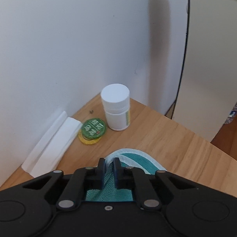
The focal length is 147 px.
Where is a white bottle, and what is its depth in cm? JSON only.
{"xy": [117, 109], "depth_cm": 20.7}
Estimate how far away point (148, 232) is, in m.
0.040
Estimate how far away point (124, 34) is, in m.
0.287
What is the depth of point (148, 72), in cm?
44.4
